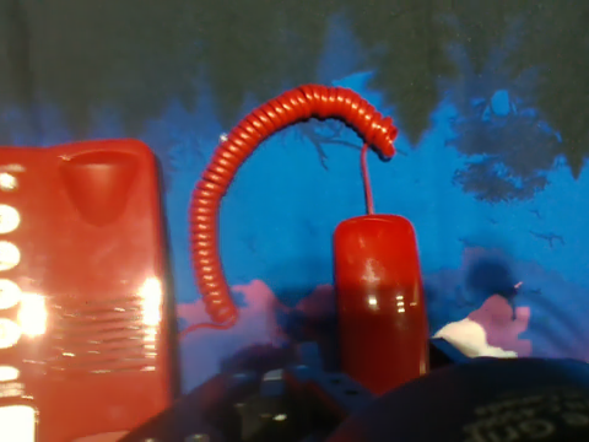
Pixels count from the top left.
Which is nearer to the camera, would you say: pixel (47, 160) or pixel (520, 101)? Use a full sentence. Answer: When pixel (47, 160) and pixel (520, 101) are compared by distance to the camera, the closer is pixel (47, 160).
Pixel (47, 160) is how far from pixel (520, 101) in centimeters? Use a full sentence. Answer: The straight-line distance between pixel (520, 101) and pixel (47, 160) is 26.7 cm.
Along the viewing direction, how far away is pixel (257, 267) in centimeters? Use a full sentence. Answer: The camera is separated from pixel (257, 267) by 31.6 cm.
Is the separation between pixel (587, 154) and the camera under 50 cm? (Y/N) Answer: Y
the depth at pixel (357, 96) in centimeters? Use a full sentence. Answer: From the lens, pixel (357, 96) is about 31.0 cm away.
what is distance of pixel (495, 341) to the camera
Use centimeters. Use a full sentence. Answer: The image puts pixel (495, 341) at a depth of 33.2 cm.
